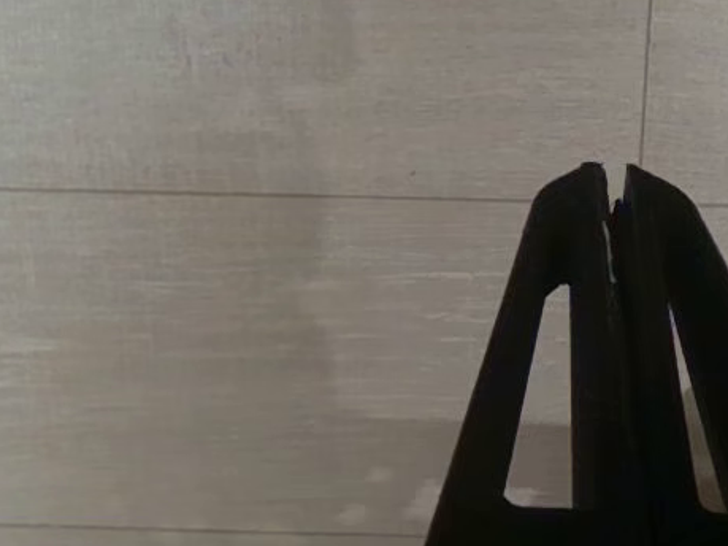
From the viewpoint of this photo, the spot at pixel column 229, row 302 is 21.4 in away.
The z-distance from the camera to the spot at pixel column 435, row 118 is 19.4 in.
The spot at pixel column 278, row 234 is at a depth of 20.7 in.
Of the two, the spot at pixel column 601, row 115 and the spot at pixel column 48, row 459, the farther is the spot at pixel column 48, row 459.
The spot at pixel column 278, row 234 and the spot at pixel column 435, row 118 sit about 3.9 in from each other.
